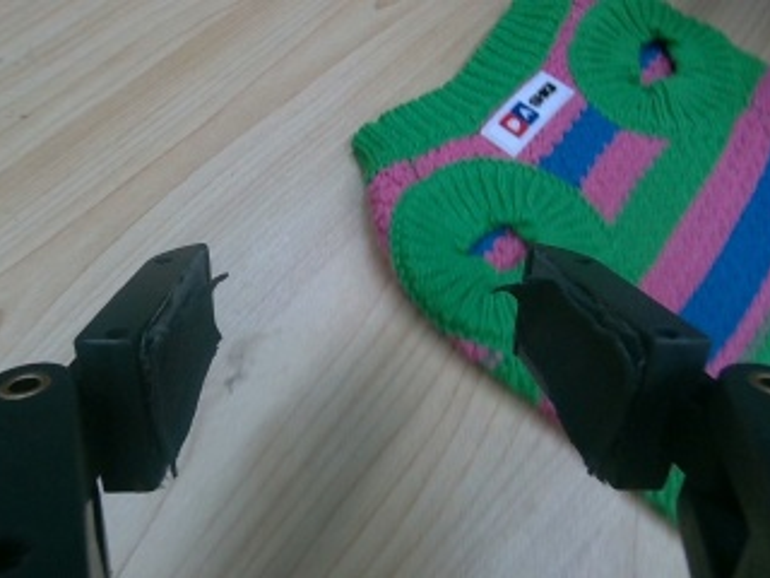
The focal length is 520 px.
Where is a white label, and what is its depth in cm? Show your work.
Position in the image: (530, 109)
Edge pixels: (511, 96), (542, 127)
Size in pixels = √((542 − 511)² + (127 − 96)²) = 44 px
True size ≈ 1.5 cm
Depth = focal length × true size ÷ size in pixels = 520 × 1.5 ÷ 44 = 17.7 cm
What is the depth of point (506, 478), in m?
0.13
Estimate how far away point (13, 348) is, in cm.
14.3
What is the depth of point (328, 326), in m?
0.15
